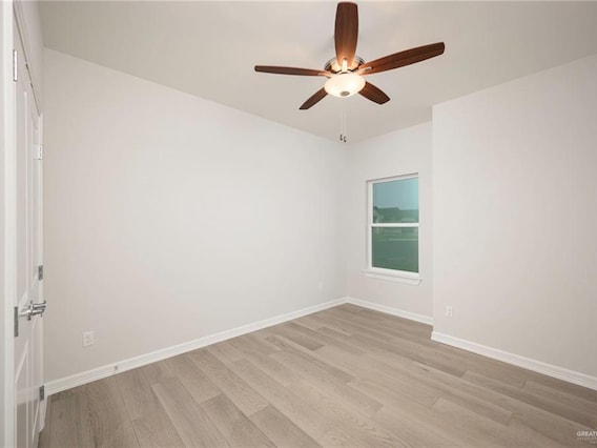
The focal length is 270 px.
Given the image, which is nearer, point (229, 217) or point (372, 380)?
point (372, 380)

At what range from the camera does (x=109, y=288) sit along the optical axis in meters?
2.42

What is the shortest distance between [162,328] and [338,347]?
1.84 metres

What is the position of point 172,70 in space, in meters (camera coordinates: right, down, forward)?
(-1.14, -1.39, 2.47)

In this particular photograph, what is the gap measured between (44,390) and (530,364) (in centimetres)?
403

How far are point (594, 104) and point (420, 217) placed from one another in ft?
6.34

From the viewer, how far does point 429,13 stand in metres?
1.79

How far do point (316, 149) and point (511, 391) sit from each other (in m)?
3.57

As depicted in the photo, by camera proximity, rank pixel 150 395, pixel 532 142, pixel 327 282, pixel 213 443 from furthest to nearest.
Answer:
pixel 327 282
pixel 532 142
pixel 150 395
pixel 213 443

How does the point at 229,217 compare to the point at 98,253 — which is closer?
the point at 98,253

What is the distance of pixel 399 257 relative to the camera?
4194mm

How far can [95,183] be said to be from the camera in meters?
2.34

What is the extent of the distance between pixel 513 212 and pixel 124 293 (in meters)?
3.76

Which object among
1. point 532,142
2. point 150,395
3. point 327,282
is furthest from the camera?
point 327,282

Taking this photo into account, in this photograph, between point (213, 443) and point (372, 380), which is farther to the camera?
point (372, 380)

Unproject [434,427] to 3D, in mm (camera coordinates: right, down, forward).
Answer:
(901, 1345, 1787)

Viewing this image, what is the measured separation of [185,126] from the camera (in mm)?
2877

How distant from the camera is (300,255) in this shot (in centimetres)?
403

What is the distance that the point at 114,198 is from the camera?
2.44m

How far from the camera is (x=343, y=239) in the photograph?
4.70 m

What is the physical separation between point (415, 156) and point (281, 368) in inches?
125

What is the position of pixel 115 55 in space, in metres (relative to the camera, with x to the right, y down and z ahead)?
(-1.50, -1.38, 2.24)

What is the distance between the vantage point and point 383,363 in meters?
2.62
